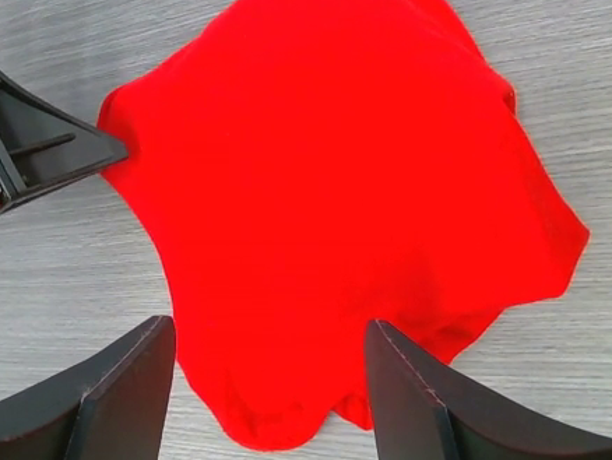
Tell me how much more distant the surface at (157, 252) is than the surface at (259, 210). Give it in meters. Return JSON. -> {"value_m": 0.064}
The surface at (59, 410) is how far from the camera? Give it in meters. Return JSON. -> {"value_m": 0.077}
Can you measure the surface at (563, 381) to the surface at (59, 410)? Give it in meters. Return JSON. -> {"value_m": 0.261}
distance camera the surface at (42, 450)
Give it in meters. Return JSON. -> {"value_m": 0.063}
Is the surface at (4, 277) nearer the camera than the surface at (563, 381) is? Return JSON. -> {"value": false}
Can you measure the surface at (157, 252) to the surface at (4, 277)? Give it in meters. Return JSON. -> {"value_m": 0.142}
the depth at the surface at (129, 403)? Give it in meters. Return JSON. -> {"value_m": 0.100}
